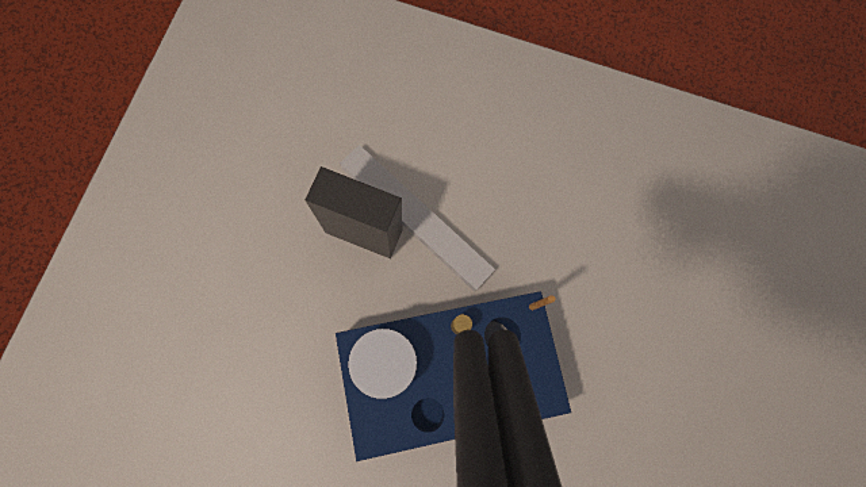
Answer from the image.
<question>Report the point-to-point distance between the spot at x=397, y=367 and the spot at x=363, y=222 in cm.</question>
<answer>about 9 centimeters</answer>
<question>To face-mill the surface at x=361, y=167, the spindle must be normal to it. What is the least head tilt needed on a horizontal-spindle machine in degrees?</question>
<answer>about 90°</answer>
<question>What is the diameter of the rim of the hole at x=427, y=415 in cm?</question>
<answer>about 2 centimeters</answer>
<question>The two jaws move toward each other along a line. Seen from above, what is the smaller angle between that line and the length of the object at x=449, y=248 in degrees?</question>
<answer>about 43°</answer>
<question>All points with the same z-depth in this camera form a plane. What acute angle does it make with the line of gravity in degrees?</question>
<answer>about 77°</answer>
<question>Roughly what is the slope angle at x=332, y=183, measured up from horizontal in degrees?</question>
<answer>about 0°</answer>
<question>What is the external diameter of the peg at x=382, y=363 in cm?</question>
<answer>about 4 centimeters</answer>
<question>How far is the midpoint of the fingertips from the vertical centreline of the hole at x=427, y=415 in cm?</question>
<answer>about 4 centimeters</answer>
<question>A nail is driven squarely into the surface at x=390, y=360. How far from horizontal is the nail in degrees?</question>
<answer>about 90°</answer>
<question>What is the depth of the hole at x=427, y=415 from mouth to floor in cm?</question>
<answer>about 2 centimeters</answer>
